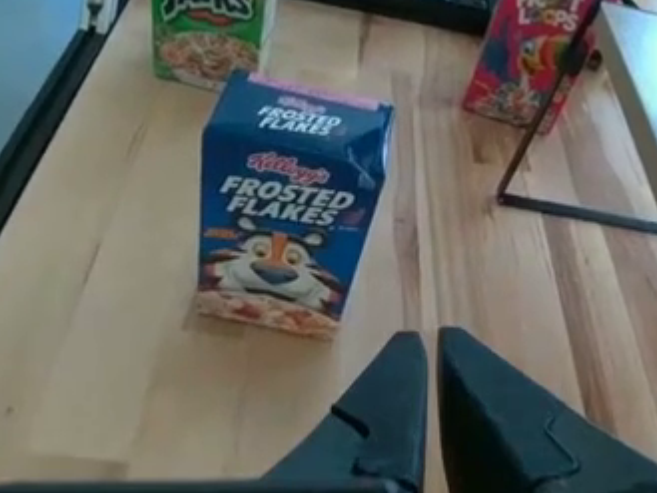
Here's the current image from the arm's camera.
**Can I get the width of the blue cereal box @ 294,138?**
2.8 inches

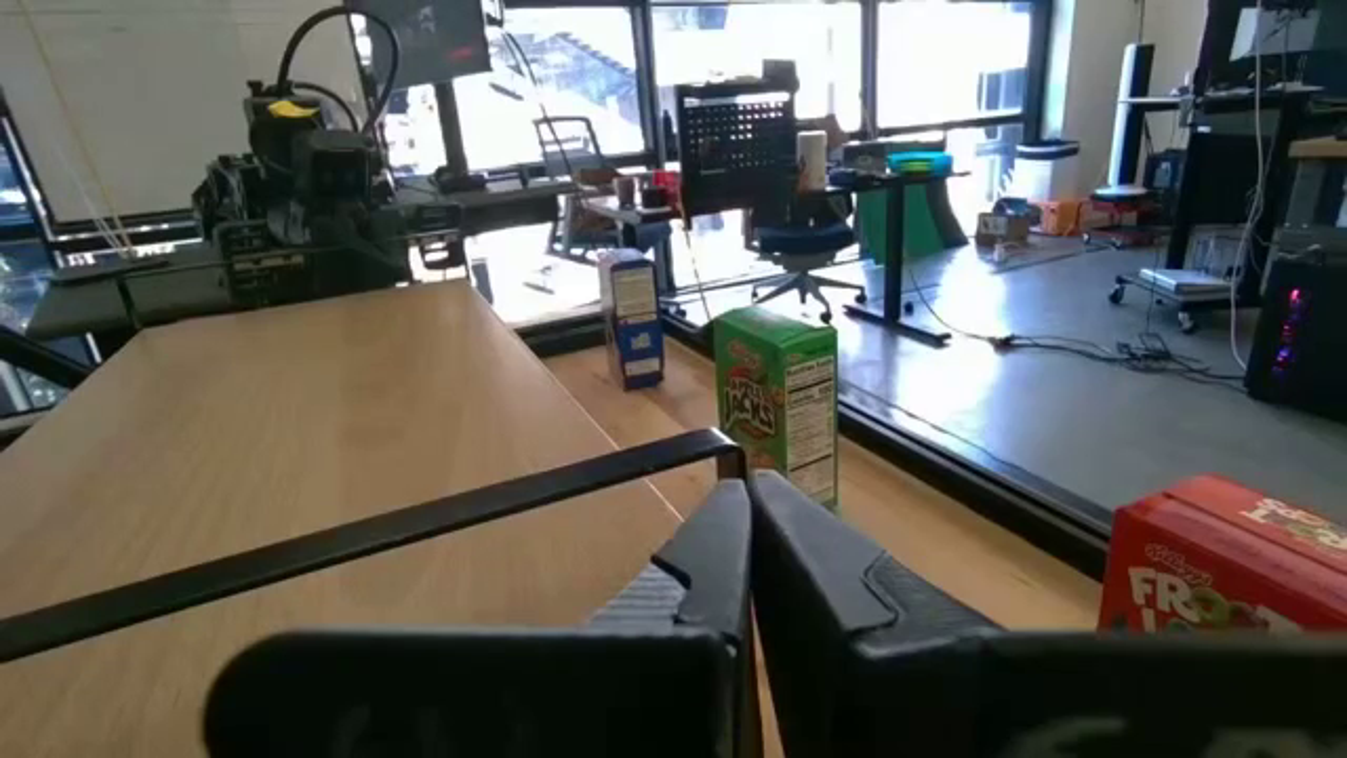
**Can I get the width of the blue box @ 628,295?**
2.0 inches

